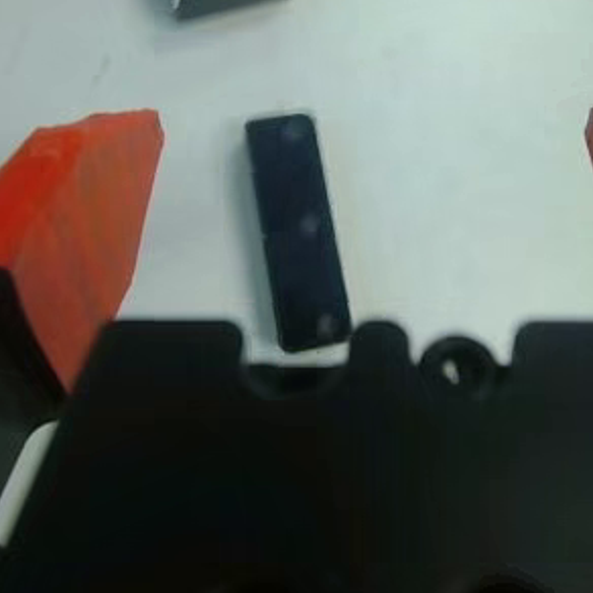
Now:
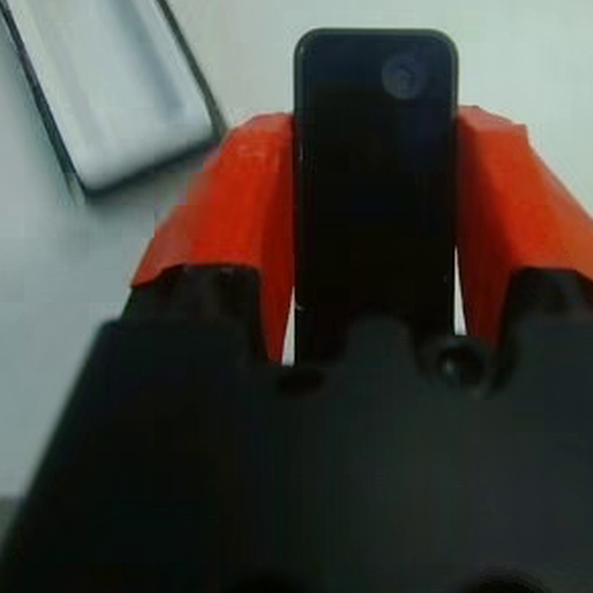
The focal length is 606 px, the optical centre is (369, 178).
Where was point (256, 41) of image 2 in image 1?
out of view
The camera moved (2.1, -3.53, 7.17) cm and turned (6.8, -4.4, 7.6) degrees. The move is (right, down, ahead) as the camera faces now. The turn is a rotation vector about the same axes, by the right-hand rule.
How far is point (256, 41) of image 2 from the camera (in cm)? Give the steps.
Same point in image 1: out of view, so can't triangulate
Estimated depth ~ 21.2 cm
